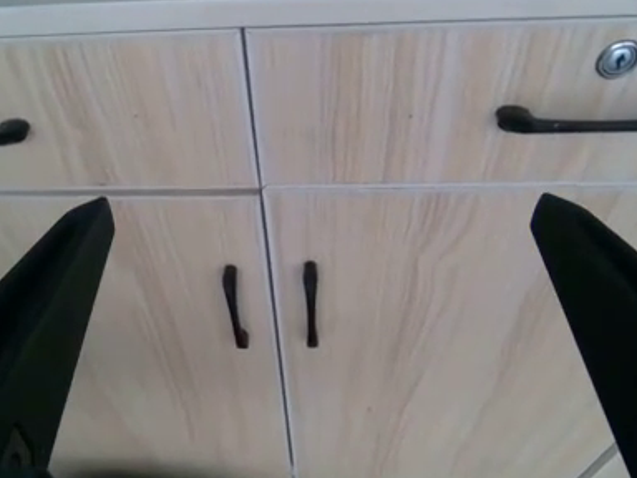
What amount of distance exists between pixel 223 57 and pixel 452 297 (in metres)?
0.311

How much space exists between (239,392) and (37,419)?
608 mm

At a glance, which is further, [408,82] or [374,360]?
[374,360]

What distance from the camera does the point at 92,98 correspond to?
0.351 m

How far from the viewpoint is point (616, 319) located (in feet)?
0.315

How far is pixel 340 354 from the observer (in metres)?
0.594

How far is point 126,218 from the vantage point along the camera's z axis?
1.424 ft

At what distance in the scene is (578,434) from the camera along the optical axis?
0.773 metres

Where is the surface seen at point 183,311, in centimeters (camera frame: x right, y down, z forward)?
(-13.3, 7.1, 53.3)

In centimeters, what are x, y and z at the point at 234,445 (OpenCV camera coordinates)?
(-12.4, 30.4, 80.4)

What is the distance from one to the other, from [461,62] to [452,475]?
0.743 m

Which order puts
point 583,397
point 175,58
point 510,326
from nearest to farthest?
point 175,58 → point 510,326 → point 583,397

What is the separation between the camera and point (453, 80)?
1.139 feet

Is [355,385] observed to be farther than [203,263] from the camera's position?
Yes

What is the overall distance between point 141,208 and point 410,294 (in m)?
0.253

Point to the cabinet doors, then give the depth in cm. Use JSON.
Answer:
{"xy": [422, 352], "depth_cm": 59.7}

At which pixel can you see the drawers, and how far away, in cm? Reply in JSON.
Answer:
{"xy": [7, 112], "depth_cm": 35.7}

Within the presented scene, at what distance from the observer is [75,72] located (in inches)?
13.26

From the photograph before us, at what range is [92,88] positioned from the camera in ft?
1.133
